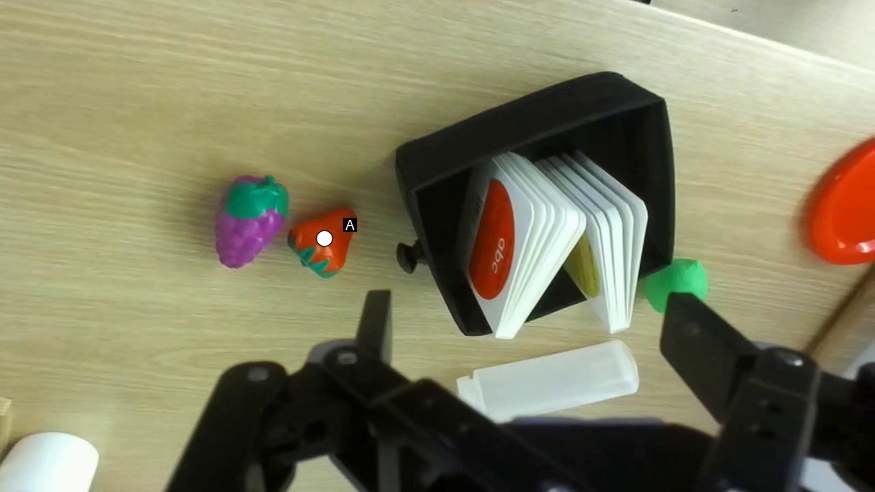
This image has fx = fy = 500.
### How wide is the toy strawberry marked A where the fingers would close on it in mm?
42

